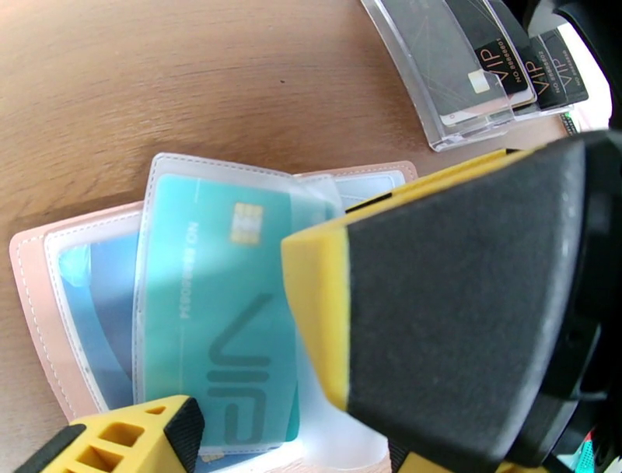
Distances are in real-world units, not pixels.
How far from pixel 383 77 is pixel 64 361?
0.559ft

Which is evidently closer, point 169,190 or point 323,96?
point 169,190

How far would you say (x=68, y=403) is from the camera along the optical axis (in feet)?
0.245

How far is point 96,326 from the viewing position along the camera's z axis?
0.269 feet

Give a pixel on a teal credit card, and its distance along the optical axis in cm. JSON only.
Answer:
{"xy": [218, 312], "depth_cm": 9.4}

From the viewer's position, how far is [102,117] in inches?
3.34

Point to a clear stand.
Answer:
(421, 63)

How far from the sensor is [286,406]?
0.102 m

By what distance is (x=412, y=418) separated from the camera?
42 mm

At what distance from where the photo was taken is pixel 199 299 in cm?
9.2

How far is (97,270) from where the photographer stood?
8.4 cm

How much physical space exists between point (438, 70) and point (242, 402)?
0.533 ft

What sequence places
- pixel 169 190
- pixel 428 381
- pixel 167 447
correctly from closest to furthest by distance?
pixel 428 381, pixel 167 447, pixel 169 190

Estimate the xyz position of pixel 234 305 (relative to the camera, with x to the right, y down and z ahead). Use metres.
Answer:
(-0.019, 0.018, 0.096)

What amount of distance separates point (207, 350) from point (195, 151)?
0.062 meters

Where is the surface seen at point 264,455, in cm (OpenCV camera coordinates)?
(-1.2, 7.7, 10.1)

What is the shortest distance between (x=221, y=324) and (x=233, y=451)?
0.048m

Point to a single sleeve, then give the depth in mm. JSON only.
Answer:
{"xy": [179, 168], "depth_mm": 93}

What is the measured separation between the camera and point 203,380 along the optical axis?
0.301ft

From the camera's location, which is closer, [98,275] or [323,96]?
[98,275]
